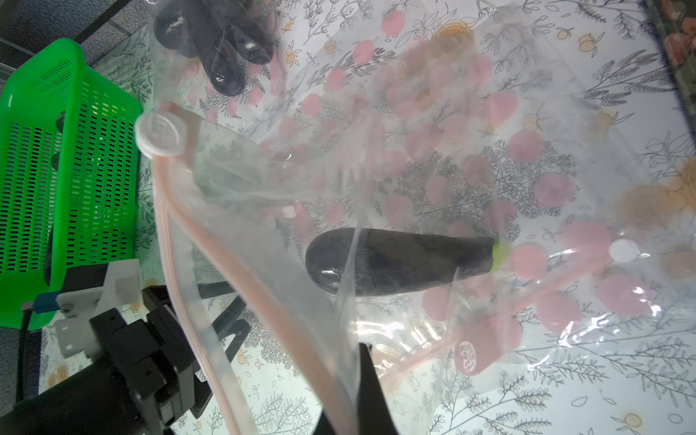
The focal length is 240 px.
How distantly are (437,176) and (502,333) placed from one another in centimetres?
13.7

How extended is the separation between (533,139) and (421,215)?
0.360 feet

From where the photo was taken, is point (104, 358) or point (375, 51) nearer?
point (104, 358)

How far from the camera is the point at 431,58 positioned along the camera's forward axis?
9.75 inches

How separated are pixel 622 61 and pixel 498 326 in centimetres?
22.0

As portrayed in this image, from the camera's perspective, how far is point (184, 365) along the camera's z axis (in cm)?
15.8

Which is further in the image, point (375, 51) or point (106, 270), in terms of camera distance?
point (375, 51)

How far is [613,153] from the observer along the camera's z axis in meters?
0.19

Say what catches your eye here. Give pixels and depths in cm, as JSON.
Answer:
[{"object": "zip-top bag", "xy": [414, 169], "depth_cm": 24.3}]

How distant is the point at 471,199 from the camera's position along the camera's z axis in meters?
0.22

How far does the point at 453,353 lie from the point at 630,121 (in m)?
0.22

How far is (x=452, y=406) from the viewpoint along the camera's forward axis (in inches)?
8.29

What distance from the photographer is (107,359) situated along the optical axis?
0.15m

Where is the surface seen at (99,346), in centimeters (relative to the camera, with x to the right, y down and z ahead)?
(-16.3, 7.6, 15.7)

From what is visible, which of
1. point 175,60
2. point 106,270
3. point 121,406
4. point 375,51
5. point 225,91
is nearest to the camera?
point 121,406

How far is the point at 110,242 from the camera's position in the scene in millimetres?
359

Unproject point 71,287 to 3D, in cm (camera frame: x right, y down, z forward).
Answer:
(-22.4, 5.1, 19.5)

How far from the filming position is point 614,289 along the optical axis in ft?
0.59
